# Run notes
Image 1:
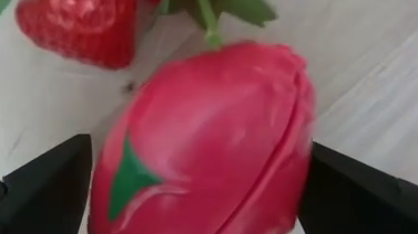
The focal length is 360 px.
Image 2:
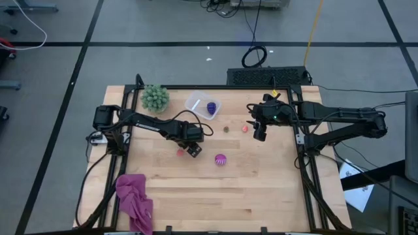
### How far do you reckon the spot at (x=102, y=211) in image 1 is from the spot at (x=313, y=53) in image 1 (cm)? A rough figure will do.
8 centimeters.

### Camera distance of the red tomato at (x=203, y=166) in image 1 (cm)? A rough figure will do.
7 centimeters.

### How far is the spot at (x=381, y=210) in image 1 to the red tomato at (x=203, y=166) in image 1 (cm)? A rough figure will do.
3 centimeters.

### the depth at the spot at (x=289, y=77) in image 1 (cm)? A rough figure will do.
8 centimeters.

